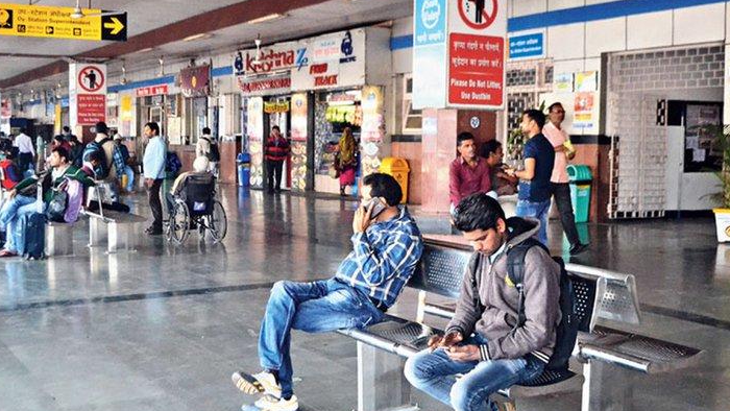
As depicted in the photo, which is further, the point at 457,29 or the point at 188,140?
the point at 188,140

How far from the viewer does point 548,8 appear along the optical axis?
49.0 ft

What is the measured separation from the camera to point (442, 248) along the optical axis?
4924 millimetres

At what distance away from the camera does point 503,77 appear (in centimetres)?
1073

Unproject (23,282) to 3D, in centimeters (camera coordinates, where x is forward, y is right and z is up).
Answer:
(867, -302, -68)

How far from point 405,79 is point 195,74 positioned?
1006 cm

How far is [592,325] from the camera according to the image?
4236mm

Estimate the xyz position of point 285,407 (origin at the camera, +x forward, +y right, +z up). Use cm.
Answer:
(462, -38, -96)

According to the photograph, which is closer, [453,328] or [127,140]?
[453,328]

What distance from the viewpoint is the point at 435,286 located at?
498 centimetres

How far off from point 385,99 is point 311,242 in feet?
26.2

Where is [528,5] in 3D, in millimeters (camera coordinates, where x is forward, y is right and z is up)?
(15403, 2620, 3206)

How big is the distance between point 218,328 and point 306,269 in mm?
2968

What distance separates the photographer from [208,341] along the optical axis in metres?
6.23

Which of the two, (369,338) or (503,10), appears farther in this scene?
(503,10)

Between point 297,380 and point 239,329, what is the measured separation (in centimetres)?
146

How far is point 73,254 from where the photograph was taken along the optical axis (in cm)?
1061

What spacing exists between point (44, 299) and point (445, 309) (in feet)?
13.0

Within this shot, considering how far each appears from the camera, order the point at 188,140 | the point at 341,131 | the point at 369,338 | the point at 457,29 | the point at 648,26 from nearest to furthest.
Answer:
1. the point at 369,338
2. the point at 457,29
3. the point at 648,26
4. the point at 341,131
5. the point at 188,140

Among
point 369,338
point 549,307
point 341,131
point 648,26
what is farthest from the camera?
point 341,131

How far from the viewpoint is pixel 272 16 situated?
679 inches

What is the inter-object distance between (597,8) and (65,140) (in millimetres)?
9451

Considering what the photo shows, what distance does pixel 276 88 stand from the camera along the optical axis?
22919 mm
